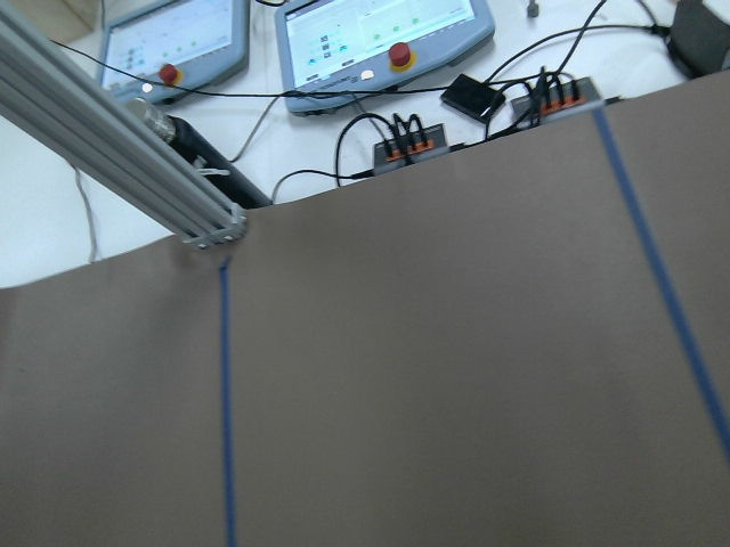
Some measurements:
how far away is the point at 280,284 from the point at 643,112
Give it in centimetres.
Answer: 37.6 cm.
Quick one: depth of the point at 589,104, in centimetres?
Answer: 57.6 cm.
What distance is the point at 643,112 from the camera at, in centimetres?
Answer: 47.1 cm.
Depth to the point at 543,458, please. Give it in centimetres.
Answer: 39.6 cm.
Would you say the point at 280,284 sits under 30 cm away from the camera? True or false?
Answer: False.
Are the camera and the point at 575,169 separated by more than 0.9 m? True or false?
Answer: False.
